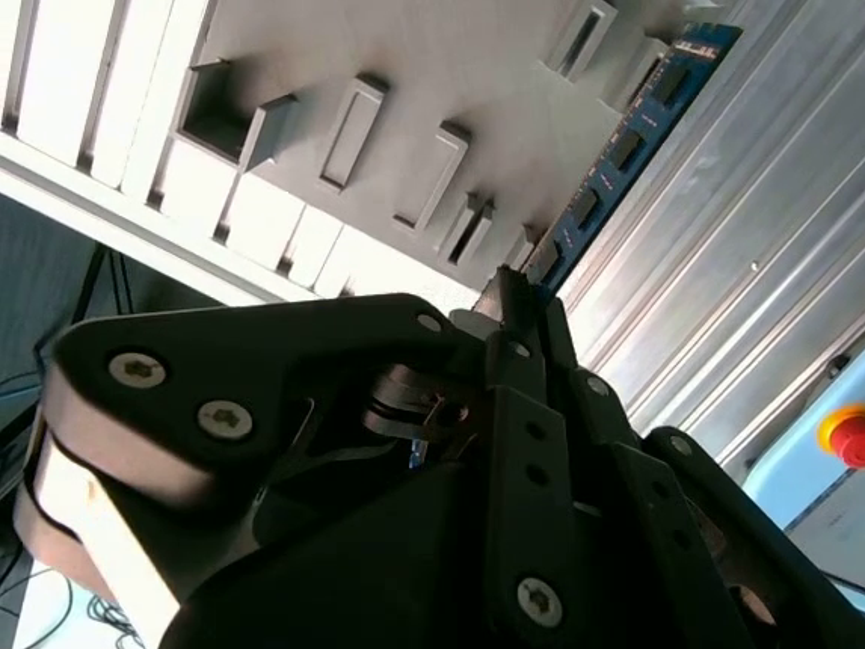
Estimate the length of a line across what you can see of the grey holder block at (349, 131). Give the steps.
Real size ~ 5.9 cm
Opposite edges: (327, 186), (372, 77)
Size in pixels = sqrt((372 - 327)**2 + (186 - 77)**2) = 118 px
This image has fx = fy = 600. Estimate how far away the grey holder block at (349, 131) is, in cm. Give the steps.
Depth = focal length * real size / size in pixels = 600 * 5.9 / 118 = 30.0 cm
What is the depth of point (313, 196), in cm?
32.8
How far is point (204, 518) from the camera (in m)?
0.073
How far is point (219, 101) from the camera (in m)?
0.301
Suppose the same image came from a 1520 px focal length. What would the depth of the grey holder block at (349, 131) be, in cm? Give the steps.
Depth = focal length * real size / size in pixels = 1520 * 5.9 / 118 = 76.0 cm
